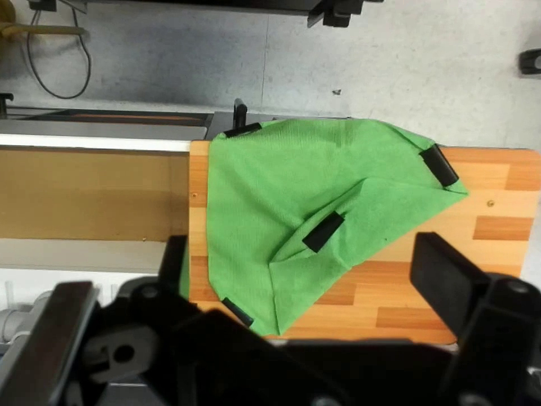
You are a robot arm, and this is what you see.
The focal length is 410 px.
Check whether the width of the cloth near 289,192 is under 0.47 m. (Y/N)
Y
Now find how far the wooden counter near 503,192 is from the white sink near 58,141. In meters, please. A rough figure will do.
0.53
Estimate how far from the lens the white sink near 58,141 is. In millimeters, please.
507
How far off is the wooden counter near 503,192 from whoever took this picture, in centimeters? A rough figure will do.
48
